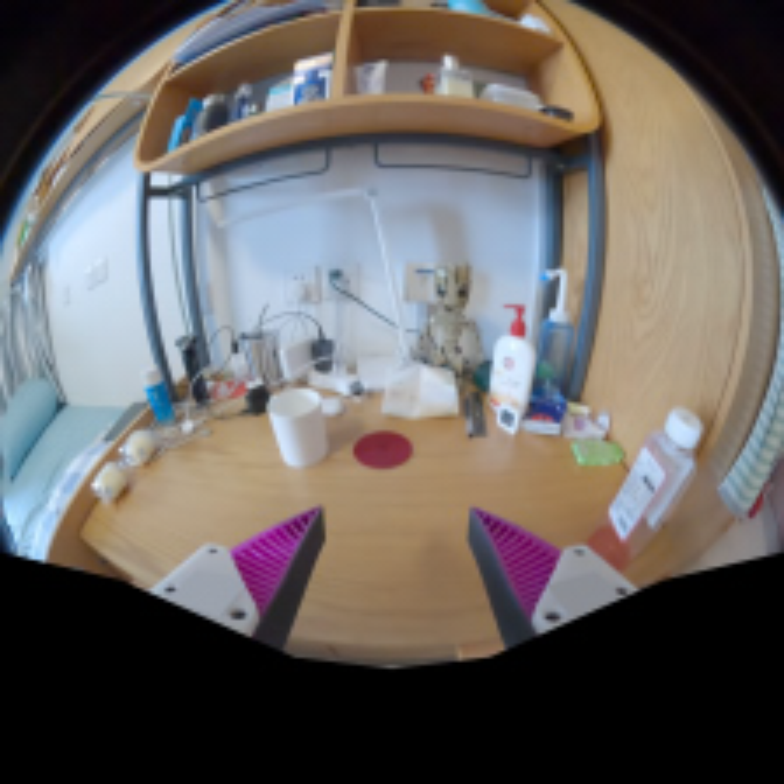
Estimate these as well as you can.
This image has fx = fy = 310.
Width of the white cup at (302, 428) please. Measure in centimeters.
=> 6.6 centimeters
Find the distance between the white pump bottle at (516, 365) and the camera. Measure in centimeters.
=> 46.0 centimeters
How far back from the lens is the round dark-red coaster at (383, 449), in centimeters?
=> 44.8 centimeters
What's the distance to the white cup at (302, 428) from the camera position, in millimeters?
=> 383 millimeters
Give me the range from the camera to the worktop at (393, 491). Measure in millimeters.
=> 375 millimeters
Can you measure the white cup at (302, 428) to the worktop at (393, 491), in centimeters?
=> 14.2 centimeters
